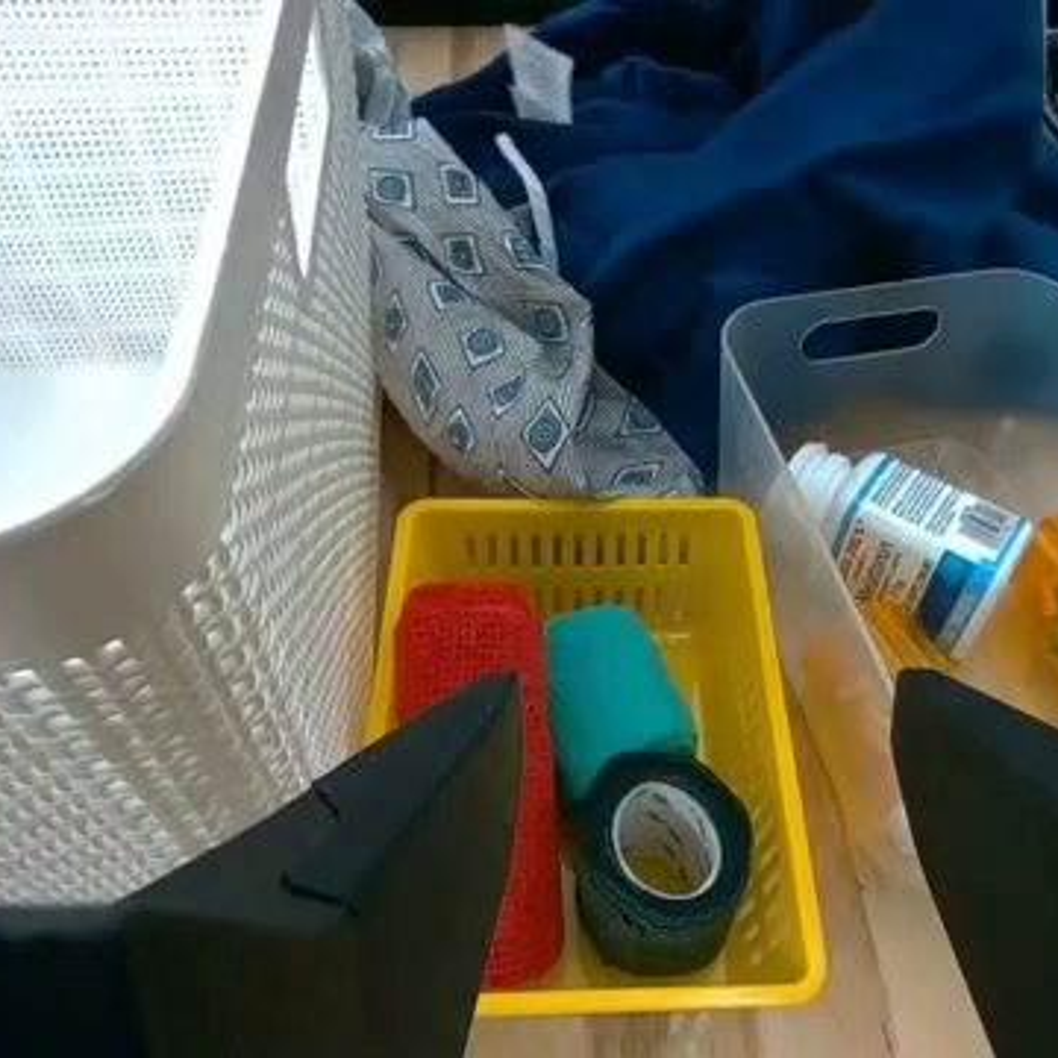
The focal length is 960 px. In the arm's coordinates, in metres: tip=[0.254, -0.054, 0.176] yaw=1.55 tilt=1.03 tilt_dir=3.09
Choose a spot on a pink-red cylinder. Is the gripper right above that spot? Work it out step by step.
Pink-red cylinder: at (536, 853)
Going straight down, the gripper lands at: (643, 1013)
Offset right in the picture ≈ -0.028 m
Offset up in the picture ≈ 0.038 m
Picture right, in the arm's axes = (cos(yaw), sin(yaw)) = (cos(1.55), sin(1.55)) = (0.021, 1.000)
Picture up, in the arm's axes = (-sin(yaw), cos(yaw)) = (-1.000, 0.021)
Move = offset right × picture right + offset up × picture up = -0.028 × (0.021, 1.000) + 0.038 × (-1.000, 0.021) = (-0.039, -0.027) m
New position = tip + move = (0.254, -0.054) + (-0.039, -0.027) = (0.215, -0.081) m
Length of the move = √((-0.039)² + (-0.027)²) = 0.047 m
Lined up (within 0.02 m)? 0.047 ≥ 0.02, so no
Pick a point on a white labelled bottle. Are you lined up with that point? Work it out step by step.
White labelled bottle: at (927, 551)
Going straight down, the gripper lands at: (643, 1013)
Offset right in the picture ≈ 0.097 m
Offset up in the picture ≈ 0.145 m
Picture right, in the arm's axes = (cos(yaw), sin(yaw)) = (cos(1.55), sin(1.55)) = (0.021, 1.000)
Picture up, in the arm's axes = (-sin(yaw), cos(yaw)) = (-1.000, 0.021)
Move = offset right × picture right + offset up × picture up = 0.097 × (0.021, 1.000) + 0.145 × (-1.000, 0.021) = (-0.143, 0.100) m
New position = tip + move = (0.254, -0.054) + (-0.143, 0.100) = (0.111, 0.046) m
Length of the move = √((-0.143)² + 0.100²) = 0.174 m
Lined up (within 0.02 m)? 0.174 ≥ 0.02, so no
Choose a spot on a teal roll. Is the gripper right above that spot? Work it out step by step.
Teal roll: at (621, 686)
Going straight down, the gripper lands at: (643, 1013)
Offset right in the picture ≈ -0.006 m
Offset up in the picture ≈ 0.091 m
Picture right, in the arm's axes = (cos(yaw), sin(yaw)) = (cos(1.55), sin(1.55)) = (0.021, 1.000)
Picture up, in the arm's axes = (-sin(yaw), cos(yaw)) = (-1.000, 0.021)
Move = offset right × picture right + offset up × picture up = -0.006 × (0.021, 1.000) + 0.091 × (-1.000, 0.021) = (-0.091, -0.004) m
New position = tip + move = (0.254, -0.054) + (-0.091, -0.004) = (0.163, -0.058) m
Length of the move = √((-0.091)² + (-0.004)²) = 0.091 m
Lined up (within 0.02 m)? 0.091 ≥ 0.02, so no
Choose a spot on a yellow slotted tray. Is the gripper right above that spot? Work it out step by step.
Yellow slotted tray: at (745, 771)
Going straight down, the gripper lands at: (643, 1013)
Offset right in the picture ≈ 0.032 m
Offset up in the picture ≈ 0.070 m
Picture right, in the arm's axes = (cos(yaw), sin(yaw)) = (cos(1.55), sin(1.55)) = (0.021, 1.000)
Picture up, in the arm's axes = (-sin(yaw), cos(yaw)) = (-1.000, 0.021)
Move = offset right × picture right + offset up × picture up = 0.032 × (0.021, 1.000) + 0.070 × (-1.000, 0.021) = (-0.069, 0.033) m
New position = tip + move = (0.254, -0.054) + (-0.069, 0.033) = (0.185, -0.021) m
Length of the move = √((-0.069)² + 0.033²) = 0.076 m
Lined up (within 0.02 m)? 0.076 ≥ 0.02, so no
